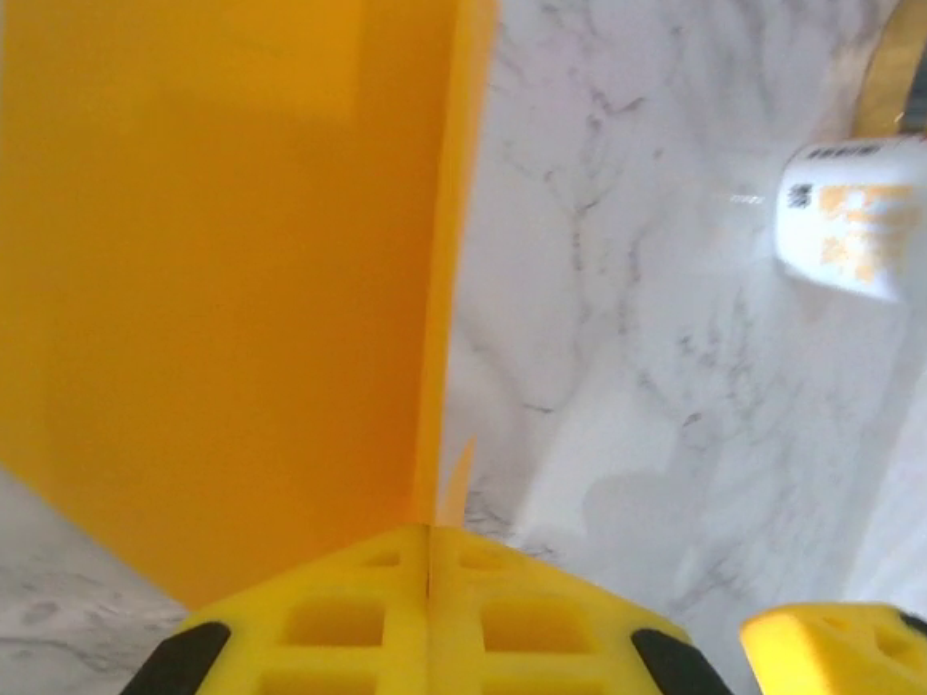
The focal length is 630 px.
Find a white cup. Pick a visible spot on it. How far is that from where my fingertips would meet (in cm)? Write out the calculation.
Where the fingertips would meet: at (430, 561), depth ≈ 9.5 cm
White cup: at (858, 200), depth ≈ 25.8 cm
Ahead = object depth − fingertip depth = 25.8 − 9.5 = 16.3 cm
Right of the fingertips ≈ 18.0 cm
Down from the fingertips ≈ -9.8 cm
Distance = √(ahead² + right² + down²) = √(16.3² + 18.0² + (-9.8)²) = 26.2 cm
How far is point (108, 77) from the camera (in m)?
0.095
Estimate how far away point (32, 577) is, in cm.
10.7
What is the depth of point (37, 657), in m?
0.111
